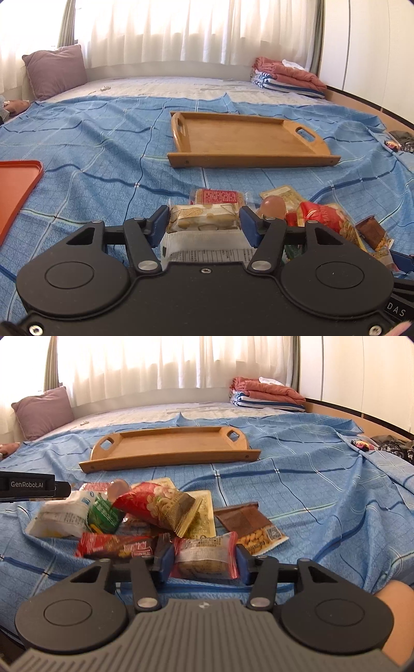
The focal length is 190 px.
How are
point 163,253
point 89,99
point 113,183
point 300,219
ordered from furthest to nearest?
point 89,99 > point 113,183 > point 300,219 > point 163,253

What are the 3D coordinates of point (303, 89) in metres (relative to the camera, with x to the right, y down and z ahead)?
(0.743, -0.563, 1.272)

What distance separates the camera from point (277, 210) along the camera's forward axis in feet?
0.684

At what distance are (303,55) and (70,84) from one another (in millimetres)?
2085

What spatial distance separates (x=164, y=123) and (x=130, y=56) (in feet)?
4.313

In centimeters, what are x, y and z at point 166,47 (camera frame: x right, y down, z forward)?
(-33.4, -96.8, 138.4)

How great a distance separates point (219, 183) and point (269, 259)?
0.225 meters

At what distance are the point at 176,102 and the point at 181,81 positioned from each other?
2.081 feet

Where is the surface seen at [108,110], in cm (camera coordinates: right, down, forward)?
(-32.2, -17.3, 56.4)

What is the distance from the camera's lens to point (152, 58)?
142.1 cm

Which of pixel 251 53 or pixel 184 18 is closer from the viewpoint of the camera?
pixel 184 18

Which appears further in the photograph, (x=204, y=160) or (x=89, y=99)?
(x=89, y=99)

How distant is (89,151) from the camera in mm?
331

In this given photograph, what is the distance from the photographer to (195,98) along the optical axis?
0.824 metres

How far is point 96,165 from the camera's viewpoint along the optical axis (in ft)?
0.958

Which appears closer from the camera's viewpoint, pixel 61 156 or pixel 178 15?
pixel 61 156

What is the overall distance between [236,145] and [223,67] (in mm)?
1388

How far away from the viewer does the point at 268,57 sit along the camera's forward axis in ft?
5.025

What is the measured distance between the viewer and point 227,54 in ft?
4.726

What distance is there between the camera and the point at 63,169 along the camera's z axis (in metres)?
0.256

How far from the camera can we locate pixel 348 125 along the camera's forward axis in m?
0.631

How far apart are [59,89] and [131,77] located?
0.639 metres

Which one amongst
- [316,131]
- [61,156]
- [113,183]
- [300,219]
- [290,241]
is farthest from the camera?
[316,131]
